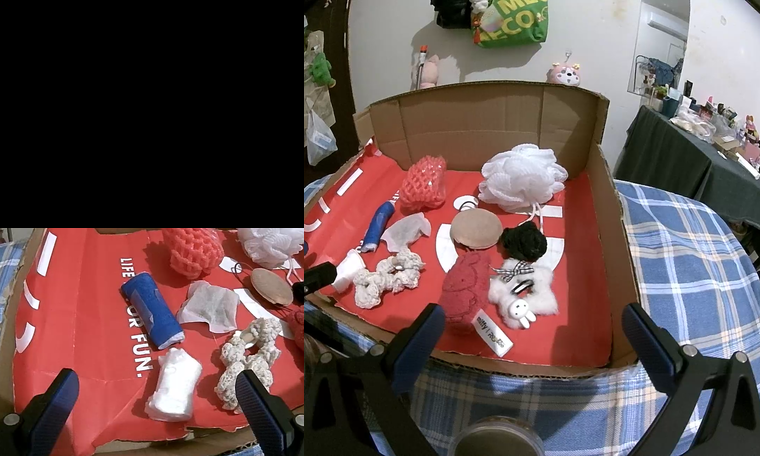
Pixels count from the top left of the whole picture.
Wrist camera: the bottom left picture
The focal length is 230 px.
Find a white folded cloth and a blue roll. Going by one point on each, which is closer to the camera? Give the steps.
White folded cloth: at (174, 389), depth ~ 13.7 cm
Blue roll: at (152, 311), depth ~ 18.6 cm
Compare the depths: 13.7 < 18.6
Answer: white folded cloth
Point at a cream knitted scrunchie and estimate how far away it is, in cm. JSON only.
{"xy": [247, 360], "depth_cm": 15.5}
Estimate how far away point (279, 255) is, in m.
0.230
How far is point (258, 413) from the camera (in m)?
0.080
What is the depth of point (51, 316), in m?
0.162
